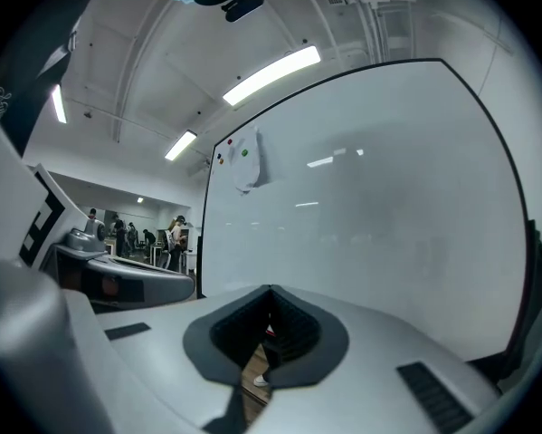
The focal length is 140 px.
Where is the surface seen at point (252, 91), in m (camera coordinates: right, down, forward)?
(-0.215, -1.518, 1.310)

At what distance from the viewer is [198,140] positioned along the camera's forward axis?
8.714 feet

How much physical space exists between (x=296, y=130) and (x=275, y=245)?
390 millimetres

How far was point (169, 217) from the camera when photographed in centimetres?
407.2

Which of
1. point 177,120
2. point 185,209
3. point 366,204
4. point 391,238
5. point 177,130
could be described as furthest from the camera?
point 185,209

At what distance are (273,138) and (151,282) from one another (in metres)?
0.537

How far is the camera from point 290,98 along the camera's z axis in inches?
18.09

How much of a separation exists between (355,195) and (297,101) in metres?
0.434

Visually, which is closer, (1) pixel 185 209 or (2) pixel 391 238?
(2) pixel 391 238

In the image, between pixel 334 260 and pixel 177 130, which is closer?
pixel 334 260

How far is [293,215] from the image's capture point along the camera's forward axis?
380 mm

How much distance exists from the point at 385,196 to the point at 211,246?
2.233 feet

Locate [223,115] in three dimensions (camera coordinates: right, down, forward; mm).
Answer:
(-842, -1831, 2060)

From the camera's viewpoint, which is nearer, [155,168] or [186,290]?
[186,290]

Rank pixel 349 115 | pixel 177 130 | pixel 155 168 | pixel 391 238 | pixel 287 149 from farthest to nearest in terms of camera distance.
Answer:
pixel 155 168
pixel 177 130
pixel 287 149
pixel 349 115
pixel 391 238

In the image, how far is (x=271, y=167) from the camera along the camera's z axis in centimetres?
46.0

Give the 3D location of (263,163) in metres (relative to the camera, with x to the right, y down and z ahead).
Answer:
(-0.026, -0.198, 0.485)

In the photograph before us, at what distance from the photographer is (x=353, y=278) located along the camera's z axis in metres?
0.261

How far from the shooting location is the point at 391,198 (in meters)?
0.238

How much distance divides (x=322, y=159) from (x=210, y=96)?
255.1cm

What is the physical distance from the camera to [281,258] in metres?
0.380

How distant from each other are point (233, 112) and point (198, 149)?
4.802 feet

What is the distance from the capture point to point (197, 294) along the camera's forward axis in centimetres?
63.8
